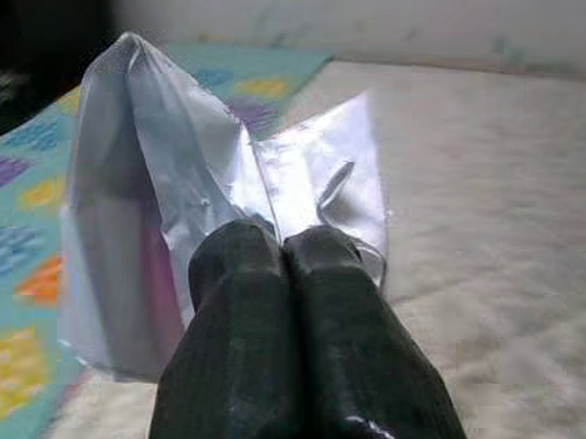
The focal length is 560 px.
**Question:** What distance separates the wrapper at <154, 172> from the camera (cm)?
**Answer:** 12.2 centimeters

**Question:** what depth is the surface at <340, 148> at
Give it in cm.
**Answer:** 13.3 centimeters

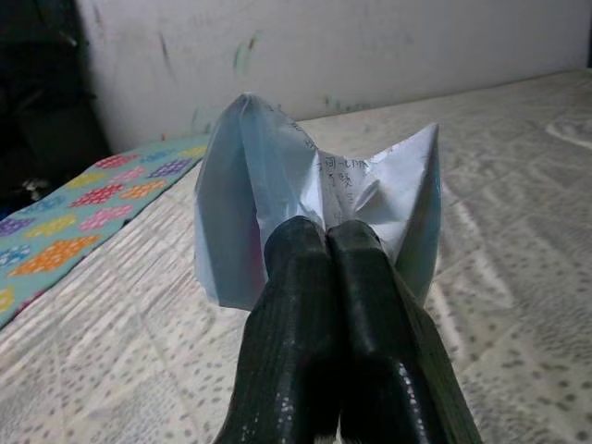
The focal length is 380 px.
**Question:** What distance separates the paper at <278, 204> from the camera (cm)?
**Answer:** 11.8 centimeters

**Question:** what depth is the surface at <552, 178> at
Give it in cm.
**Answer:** 60.5 centimeters

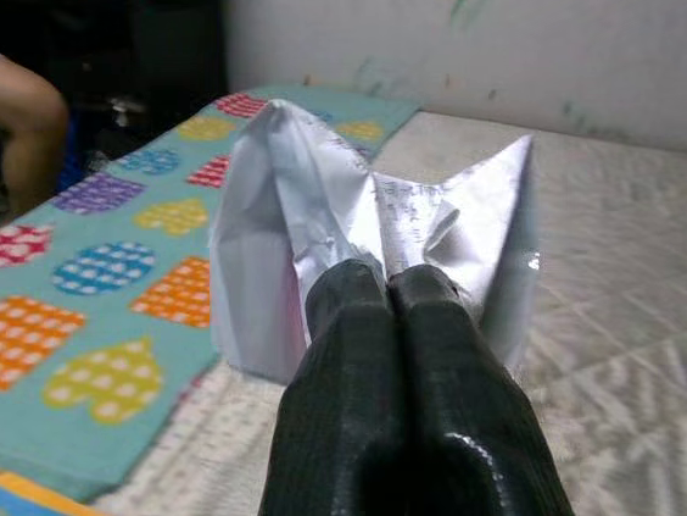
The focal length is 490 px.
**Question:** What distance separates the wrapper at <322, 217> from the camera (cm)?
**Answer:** 12.7 centimeters

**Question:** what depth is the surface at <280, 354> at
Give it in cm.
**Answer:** 13.1 centimeters

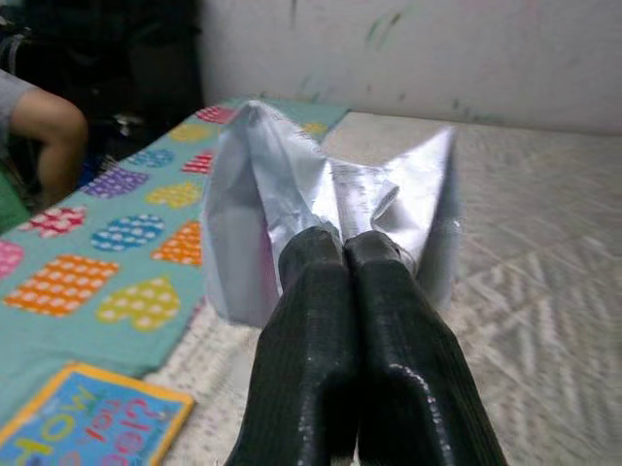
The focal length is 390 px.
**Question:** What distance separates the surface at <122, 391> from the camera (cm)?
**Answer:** 49.1 centimeters

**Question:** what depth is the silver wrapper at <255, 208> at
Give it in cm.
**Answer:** 13.1 centimeters

